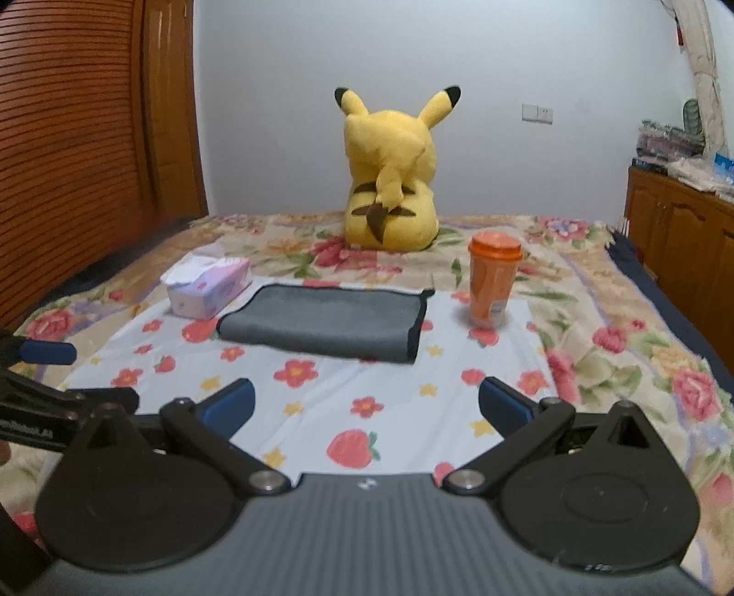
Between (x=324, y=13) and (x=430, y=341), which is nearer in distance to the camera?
(x=430, y=341)

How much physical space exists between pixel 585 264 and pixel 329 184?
1.454 metres

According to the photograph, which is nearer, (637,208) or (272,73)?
(637,208)

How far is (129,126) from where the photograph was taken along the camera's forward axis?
0.789m

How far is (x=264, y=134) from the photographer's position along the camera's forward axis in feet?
5.750

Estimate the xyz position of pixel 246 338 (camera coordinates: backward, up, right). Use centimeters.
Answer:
(-48.3, -5.5, -18.3)

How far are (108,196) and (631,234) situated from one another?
7.721ft

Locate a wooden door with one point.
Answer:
(69, 138)

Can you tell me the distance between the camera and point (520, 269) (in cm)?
73.9

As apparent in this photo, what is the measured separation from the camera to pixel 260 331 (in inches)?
18.90

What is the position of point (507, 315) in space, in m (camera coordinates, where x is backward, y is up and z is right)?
(-0.541, -0.024, 0.234)

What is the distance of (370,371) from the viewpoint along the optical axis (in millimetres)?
430

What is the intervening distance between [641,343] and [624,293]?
0.679ft

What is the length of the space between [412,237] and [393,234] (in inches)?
1.93

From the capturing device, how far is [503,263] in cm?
44.6

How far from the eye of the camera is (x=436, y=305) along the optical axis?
578mm

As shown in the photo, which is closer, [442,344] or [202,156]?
[442,344]

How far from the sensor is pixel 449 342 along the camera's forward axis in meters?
0.480
